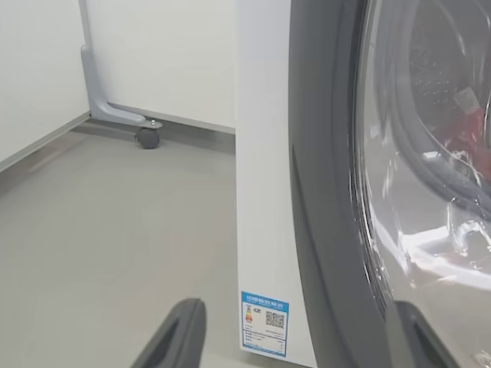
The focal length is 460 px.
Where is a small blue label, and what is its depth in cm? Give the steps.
Position in the image: (265, 323)
Opposite edges: (242, 324), (287, 326)
Size in the image = √((287 - 242)² + (326 - 324)²) = 45 px
Real size ≈ 6.1 cm
Distance from the camera = focal length × real size / size in the image = 460 × 6.1 / 45 = 62.4 cm
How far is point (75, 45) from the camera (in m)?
1.020
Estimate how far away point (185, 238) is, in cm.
85.3
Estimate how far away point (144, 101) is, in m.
1.097
